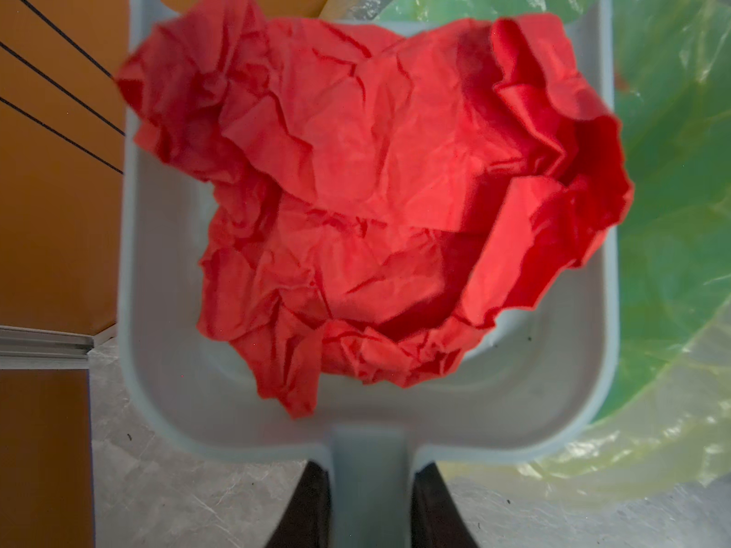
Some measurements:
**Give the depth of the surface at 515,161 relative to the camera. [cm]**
7.8cm

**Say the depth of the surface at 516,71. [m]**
0.073m

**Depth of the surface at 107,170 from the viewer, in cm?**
31.6cm

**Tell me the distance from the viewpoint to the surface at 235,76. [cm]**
7.6cm

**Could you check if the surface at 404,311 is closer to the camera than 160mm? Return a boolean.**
True

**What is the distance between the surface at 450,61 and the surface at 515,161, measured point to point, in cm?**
2.9cm

